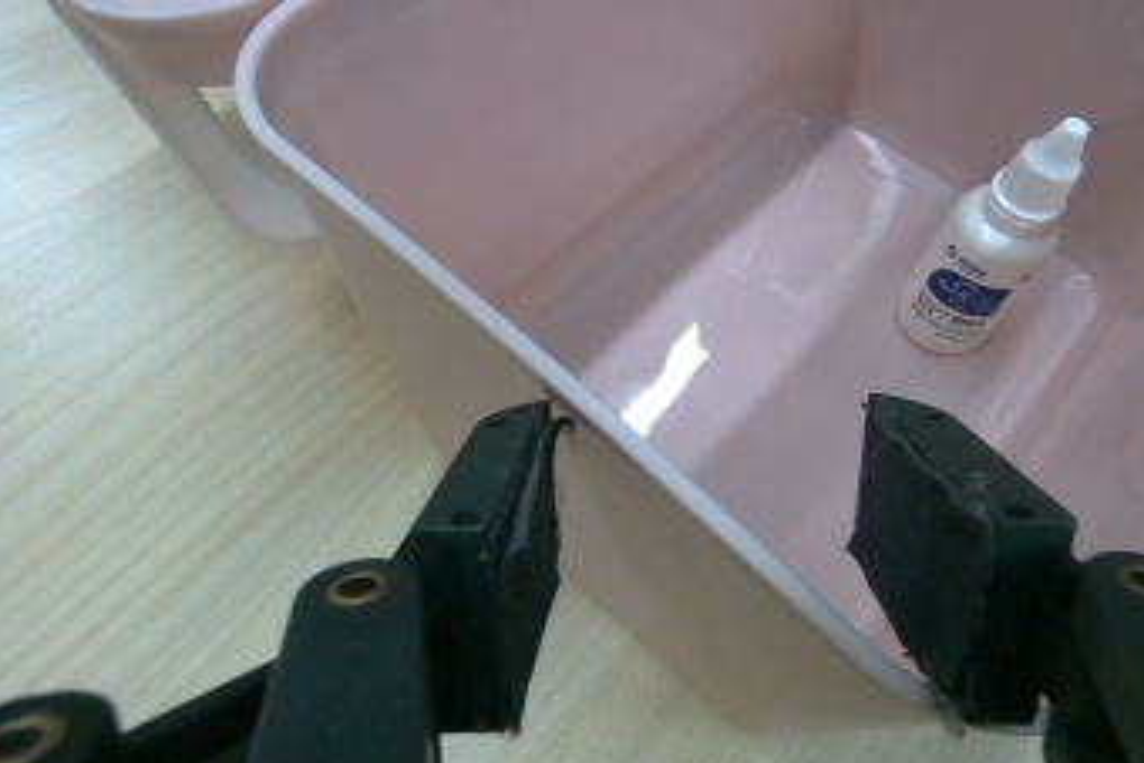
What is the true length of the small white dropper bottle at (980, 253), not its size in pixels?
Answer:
Approx. 8.0 centimeters.
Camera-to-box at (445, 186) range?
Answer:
Approx. 19.3 centimeters.
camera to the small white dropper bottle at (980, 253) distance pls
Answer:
Approx. 21.1 centimeters.
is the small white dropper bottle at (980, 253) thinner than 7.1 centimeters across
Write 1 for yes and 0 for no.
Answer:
1
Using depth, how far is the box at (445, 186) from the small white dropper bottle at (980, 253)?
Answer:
Approx. 15.2 centimeters.
